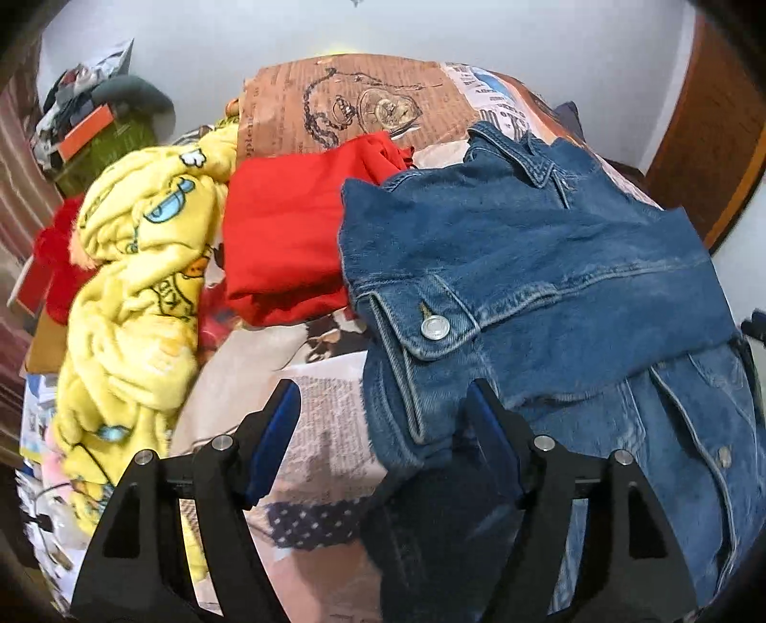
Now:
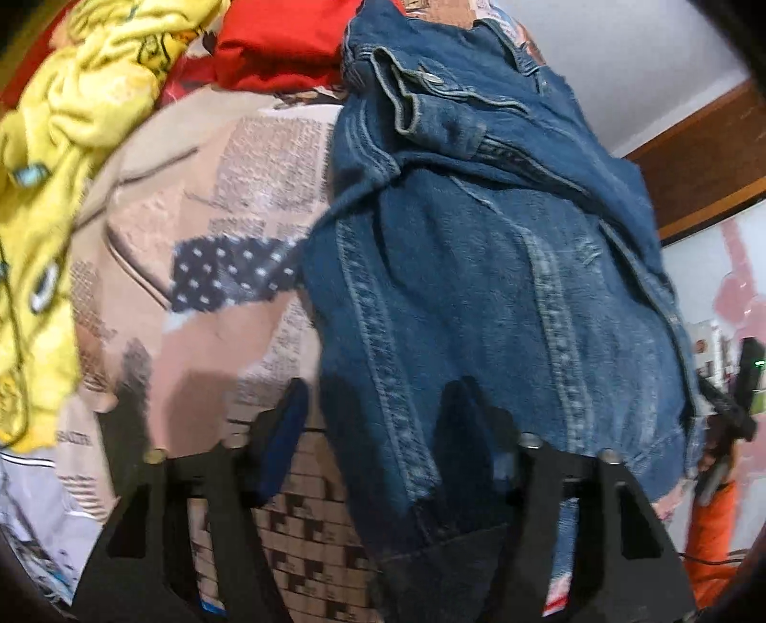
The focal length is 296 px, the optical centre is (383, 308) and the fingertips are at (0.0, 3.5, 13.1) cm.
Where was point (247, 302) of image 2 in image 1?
[332, 545]
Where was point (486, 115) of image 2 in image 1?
[506, 339]
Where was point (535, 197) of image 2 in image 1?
[567, 418]
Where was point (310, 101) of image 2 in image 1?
[336, 348]
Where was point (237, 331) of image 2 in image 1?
[328, 563]
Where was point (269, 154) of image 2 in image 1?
[315, 428]
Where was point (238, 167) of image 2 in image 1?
[292, 447]
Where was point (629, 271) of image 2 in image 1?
[678, 413]
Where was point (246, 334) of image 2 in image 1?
[336, 565]
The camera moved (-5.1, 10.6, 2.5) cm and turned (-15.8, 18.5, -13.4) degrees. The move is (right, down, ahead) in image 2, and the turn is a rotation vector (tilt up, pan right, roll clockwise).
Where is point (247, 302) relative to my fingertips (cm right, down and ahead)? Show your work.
In image 1: (332, 545)
Lens distortion: too large to triangulate
Estimated depth ≈ 14.3 cm
Right of the camera ≈ -7.1 cm
Down from the camera ≈ -0.3 cm
Offset = (right, down, depth) - fingertips = (-7.1, -0.3, 14.3) - (0.0, 3.5, 13.1) = (-7.1, -3.8, 1.2) cm
If I closed now, would that point be between the fingertips? no
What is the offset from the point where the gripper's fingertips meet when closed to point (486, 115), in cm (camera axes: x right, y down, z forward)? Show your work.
In image 1: (506, 339)
Lens distortion: too large to triangulate
Estimated depth ≈ 15.6 cm
Right of the camera ≈ 6.8 cm
Down from the camera ≈ -12.8 cm
Offset = (right, down, depth) - fingertips = (6.8, -12.8, 15.6) - (0.0, 3.5, 13.1) = (6.8, -16.3, 2.5) cm
If I closed now, would that point be between the fingertips? no
